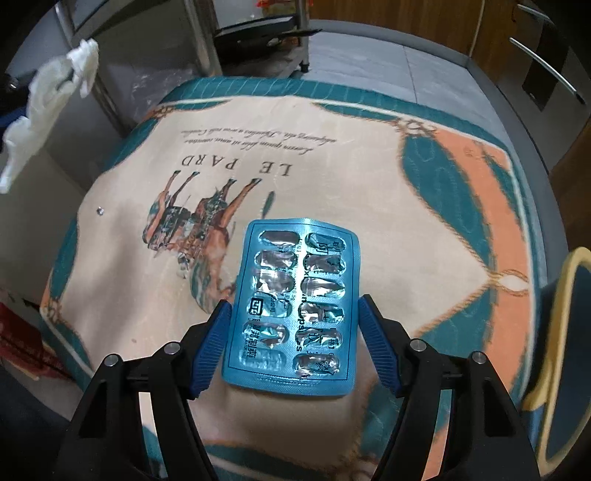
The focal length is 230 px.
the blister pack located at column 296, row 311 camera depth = 11.0 cm
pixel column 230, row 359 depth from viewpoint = 10.0 cm
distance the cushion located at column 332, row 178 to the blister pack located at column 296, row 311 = 10.6 cm
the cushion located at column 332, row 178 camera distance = 16.8 cm
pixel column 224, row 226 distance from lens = 15.7 cm
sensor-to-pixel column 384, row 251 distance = 14.1 cm
